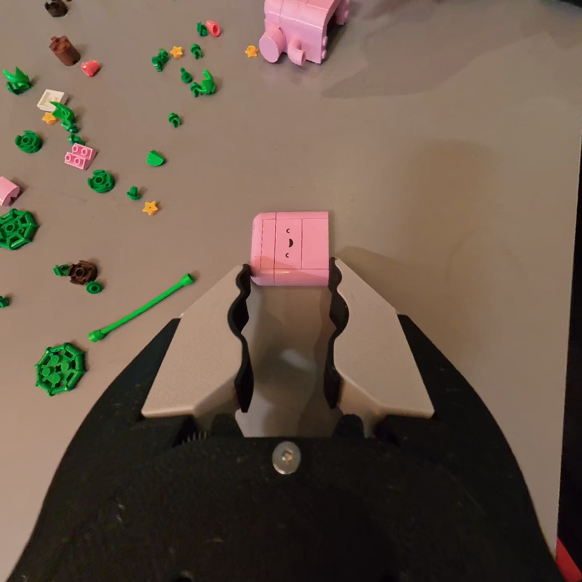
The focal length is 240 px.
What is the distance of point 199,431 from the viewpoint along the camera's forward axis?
6.5 cm

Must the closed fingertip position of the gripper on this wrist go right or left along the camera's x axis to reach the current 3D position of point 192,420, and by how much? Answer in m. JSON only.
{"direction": "left", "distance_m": 0.025}

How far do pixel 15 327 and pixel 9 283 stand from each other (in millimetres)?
31

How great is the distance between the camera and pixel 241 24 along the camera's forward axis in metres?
0.198

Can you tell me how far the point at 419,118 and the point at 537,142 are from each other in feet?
0.253

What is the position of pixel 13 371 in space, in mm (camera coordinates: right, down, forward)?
(-170, 49, 149)

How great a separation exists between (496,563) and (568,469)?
15.0cm

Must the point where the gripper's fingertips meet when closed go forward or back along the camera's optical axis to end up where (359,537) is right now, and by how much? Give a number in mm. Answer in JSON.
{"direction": "back", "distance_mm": 112}

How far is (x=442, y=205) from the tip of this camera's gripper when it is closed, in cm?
10.5

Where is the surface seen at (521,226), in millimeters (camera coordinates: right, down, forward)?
(142, -40, 150)

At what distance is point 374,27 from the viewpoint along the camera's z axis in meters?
0.190

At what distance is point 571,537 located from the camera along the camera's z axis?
0.123 m

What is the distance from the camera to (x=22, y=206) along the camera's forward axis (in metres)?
0.174

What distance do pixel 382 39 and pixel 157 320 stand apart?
0.262 metres

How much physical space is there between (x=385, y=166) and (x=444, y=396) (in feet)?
0.497

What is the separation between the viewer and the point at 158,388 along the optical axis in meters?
0.067

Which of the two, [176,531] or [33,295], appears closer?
[176,531]

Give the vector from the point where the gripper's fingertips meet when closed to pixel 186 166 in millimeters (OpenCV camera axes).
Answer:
(-74, -74, 21)

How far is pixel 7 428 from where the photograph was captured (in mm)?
142

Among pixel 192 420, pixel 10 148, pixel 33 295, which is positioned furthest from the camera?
pixel 10 148

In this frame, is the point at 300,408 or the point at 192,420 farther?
the point at 300,408

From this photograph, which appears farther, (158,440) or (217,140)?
(217,140)

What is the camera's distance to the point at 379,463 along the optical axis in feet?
0.162

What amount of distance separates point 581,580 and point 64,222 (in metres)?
0.361

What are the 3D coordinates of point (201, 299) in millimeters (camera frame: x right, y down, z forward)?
(-38, 4, 103)

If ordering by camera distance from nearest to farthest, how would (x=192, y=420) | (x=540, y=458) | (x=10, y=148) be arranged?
(x=192, y=420)
(x=540, y=458)
(x=10, y=148)

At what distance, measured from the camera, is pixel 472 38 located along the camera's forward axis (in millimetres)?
182
